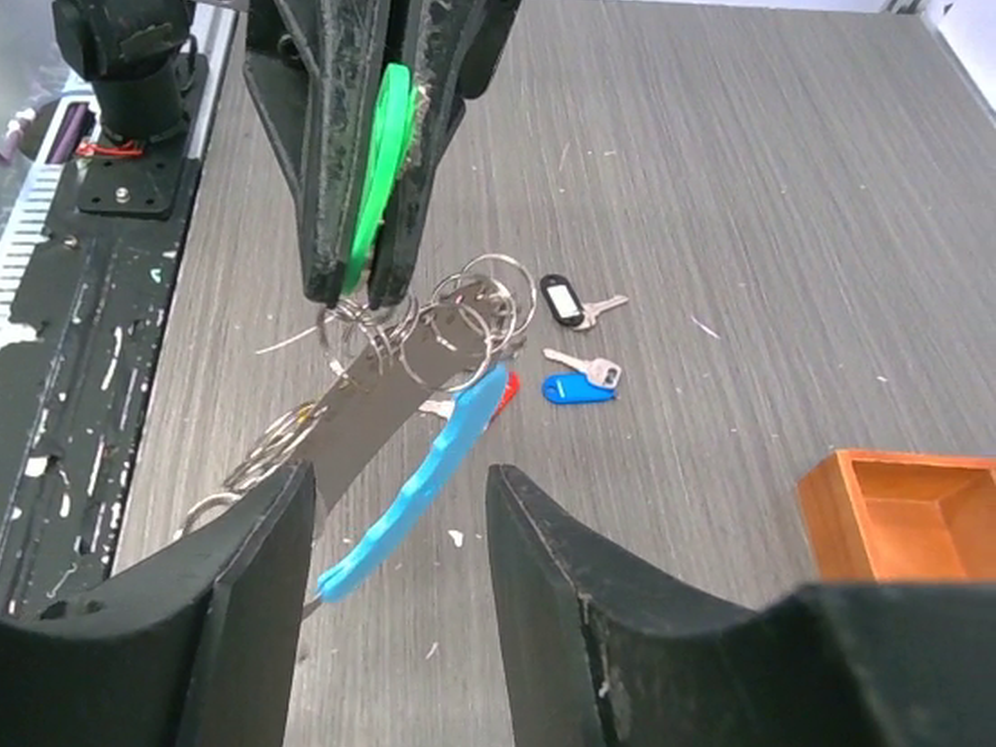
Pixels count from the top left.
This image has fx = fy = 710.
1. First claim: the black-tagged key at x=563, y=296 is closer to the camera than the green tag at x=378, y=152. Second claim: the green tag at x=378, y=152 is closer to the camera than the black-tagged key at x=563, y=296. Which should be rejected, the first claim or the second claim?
the first claim
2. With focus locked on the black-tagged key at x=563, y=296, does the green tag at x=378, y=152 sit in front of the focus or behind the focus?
in front of the focus
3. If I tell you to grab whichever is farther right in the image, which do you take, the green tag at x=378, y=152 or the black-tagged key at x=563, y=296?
the black-tagged key
